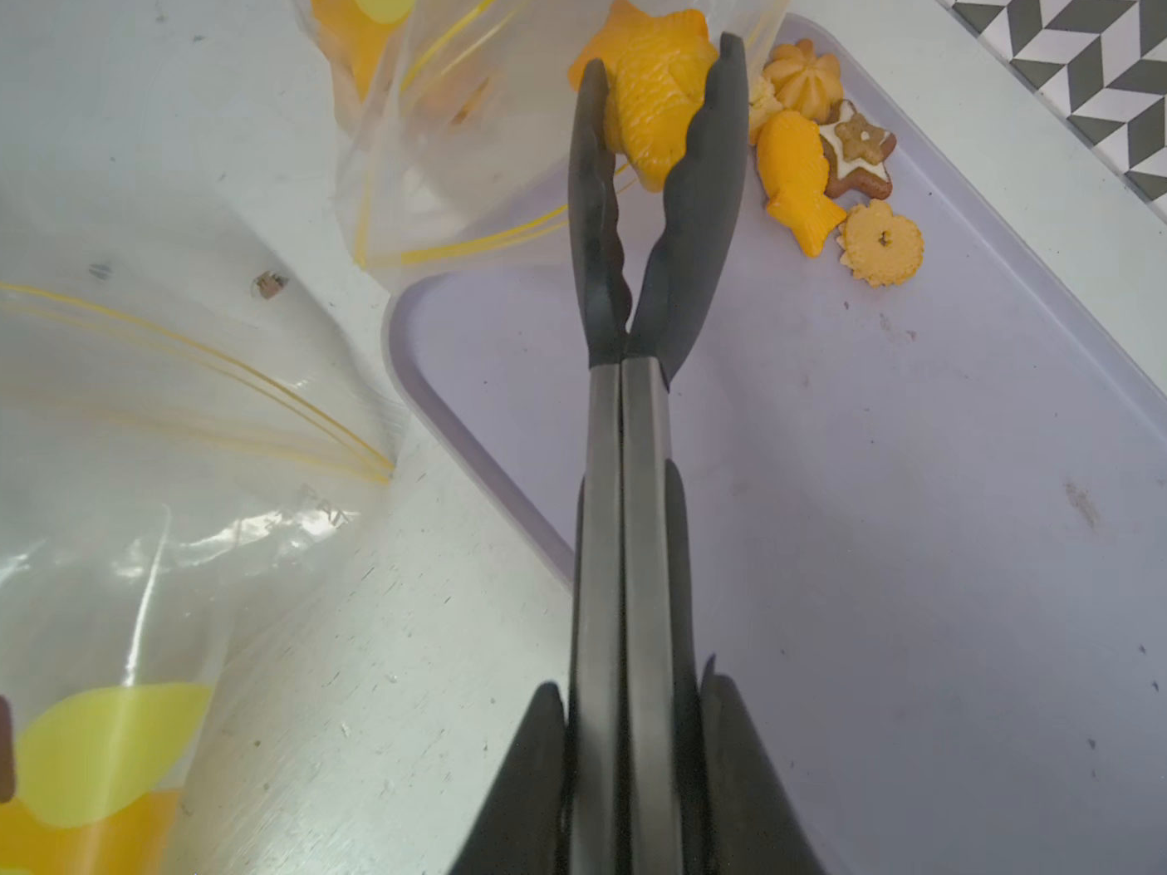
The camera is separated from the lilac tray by 25.2 cm.
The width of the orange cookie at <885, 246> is 4.2 cm.
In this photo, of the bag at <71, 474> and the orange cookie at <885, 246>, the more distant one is the orange cookie.
